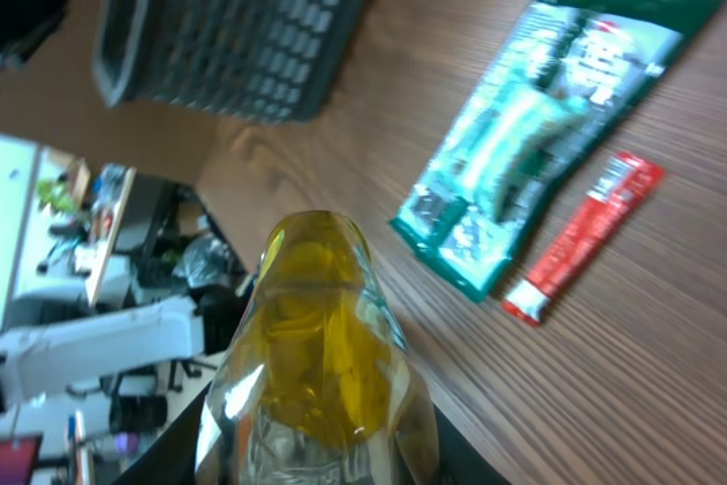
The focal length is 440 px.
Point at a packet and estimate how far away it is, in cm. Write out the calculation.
Pixel: (633, 175)
Endpoints: (522, 319), (644, 159)
Size in pixels = √((644 − 522)² + (319 − 159)²) = 201 px
Actual size ≈ 15.1 cm
Depth = focal length × actual size / size in pixels = 440 × 15.1 / 201 = 33.1 cm
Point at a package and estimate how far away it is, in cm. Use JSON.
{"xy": [584, 58], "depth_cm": 34.9}
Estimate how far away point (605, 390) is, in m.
0.321
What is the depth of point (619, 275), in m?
0.323
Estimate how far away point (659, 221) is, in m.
0.309
